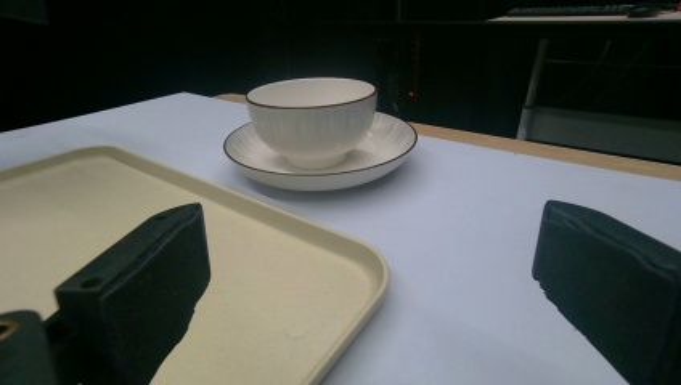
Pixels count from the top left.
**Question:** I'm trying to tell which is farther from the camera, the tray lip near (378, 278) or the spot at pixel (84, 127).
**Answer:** the spot at pixel (84, 127)

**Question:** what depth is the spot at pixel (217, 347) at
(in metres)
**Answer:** 0.163 m

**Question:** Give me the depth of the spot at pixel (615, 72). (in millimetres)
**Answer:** 1407 mm

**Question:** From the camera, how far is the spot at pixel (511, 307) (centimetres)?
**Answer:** 18.2 cm

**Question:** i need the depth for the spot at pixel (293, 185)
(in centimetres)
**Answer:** 27.0 cm

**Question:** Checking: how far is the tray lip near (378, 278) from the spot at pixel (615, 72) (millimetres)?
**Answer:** 1724 mm

